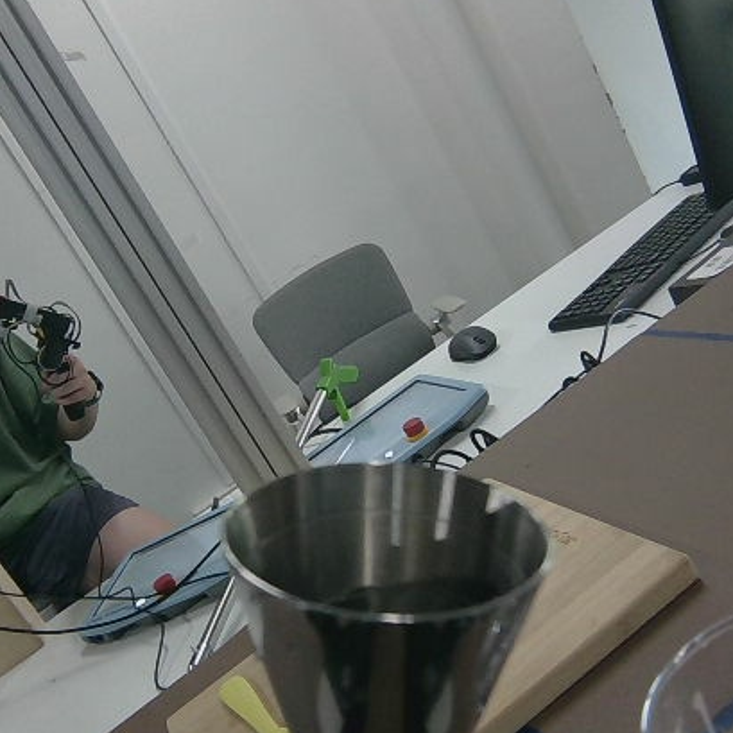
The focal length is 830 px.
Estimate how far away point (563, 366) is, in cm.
115.8
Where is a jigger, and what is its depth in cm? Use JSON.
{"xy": [388, 577], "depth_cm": 20.0}
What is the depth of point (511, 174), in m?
2.71
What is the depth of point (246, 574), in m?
0.16
